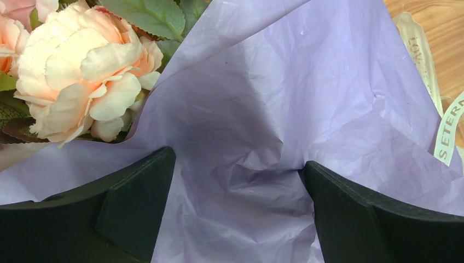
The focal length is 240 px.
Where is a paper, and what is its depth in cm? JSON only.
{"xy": [290, 87], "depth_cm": 12.0}
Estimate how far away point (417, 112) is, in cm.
18.4
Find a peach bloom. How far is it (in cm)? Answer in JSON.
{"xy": [89, 65], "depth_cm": 9.3}
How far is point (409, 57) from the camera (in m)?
0.18
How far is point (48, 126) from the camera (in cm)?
9.7
